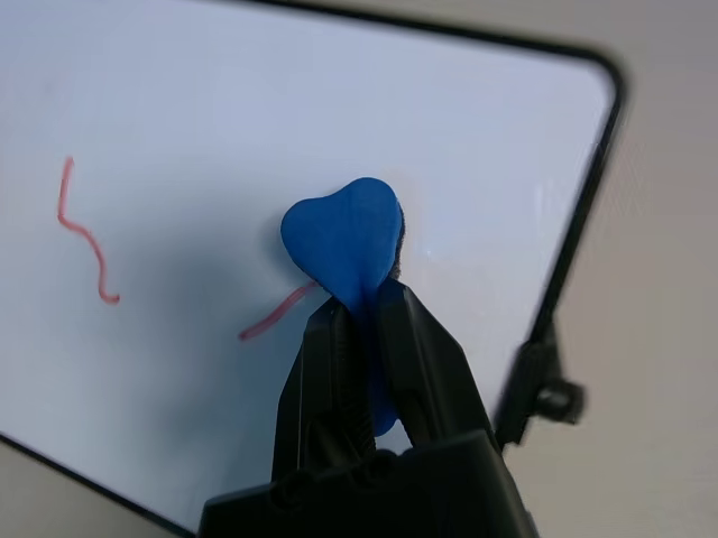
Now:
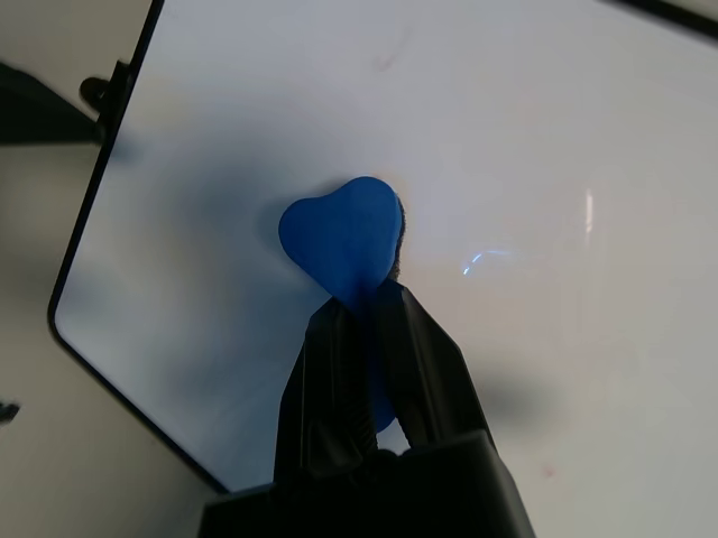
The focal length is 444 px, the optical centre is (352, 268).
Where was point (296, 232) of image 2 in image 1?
moved
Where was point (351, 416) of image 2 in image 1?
on the gripper
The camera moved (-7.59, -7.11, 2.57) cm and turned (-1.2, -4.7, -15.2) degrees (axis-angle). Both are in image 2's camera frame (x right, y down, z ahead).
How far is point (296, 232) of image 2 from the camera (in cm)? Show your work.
In image 1: it moved, so can't triangulate
Depth by eye ≈ 12.7 cm
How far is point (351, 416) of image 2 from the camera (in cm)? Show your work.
In image 1: it moves with the camera, so can't triangulate
Depth by eye ≈ 9.0 cm
